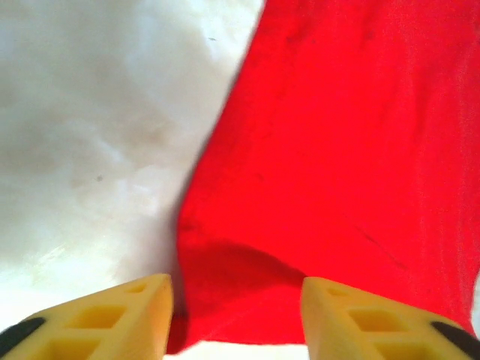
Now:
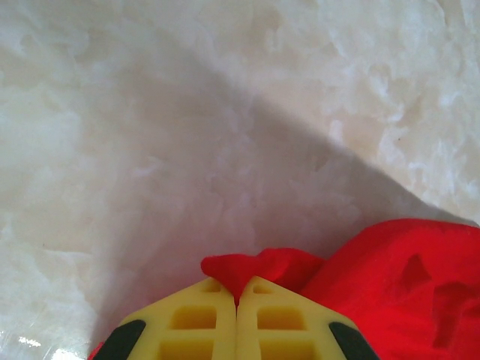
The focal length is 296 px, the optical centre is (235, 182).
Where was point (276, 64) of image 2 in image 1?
out of view
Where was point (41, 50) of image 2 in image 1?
out of view
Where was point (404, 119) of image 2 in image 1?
out of view
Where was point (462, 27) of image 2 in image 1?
out of view
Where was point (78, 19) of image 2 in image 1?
out of view
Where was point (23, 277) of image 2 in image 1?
out of view
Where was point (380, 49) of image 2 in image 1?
out of view
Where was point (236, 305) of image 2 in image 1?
on the gripper
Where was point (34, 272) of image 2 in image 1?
out of view
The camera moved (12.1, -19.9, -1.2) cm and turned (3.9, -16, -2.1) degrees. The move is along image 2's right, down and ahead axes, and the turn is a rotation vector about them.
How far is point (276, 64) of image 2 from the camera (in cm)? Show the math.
Match in image 1: out of view, so can't triangulate
Depth ≈ 19.5 cm
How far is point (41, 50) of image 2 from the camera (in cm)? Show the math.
Match in image 1: out of view, so can't triangulate
Depth ≈ 14.9 cm
